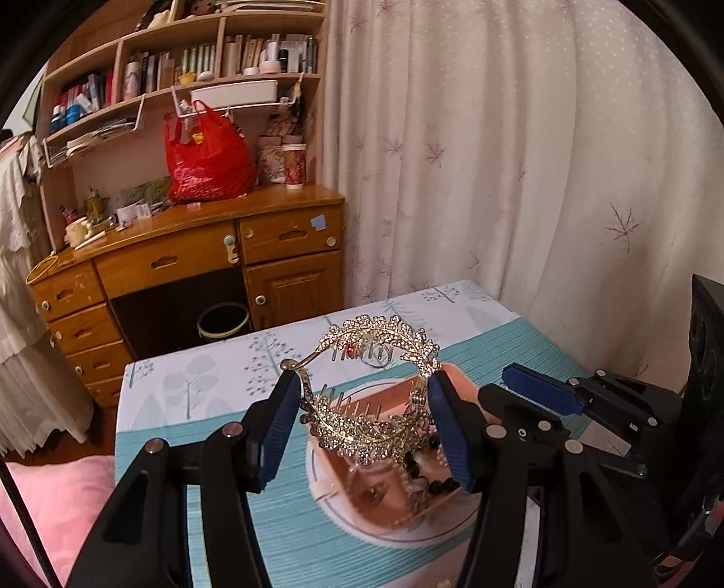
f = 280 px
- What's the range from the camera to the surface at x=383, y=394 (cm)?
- 27.8 cm
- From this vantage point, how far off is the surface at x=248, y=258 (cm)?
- 80.8 cm
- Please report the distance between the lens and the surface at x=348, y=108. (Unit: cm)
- 71.3 cm
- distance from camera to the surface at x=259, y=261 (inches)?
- 32.7 in
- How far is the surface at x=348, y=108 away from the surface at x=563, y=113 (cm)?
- 65.2 cm
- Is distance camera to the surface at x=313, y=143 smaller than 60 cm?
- no
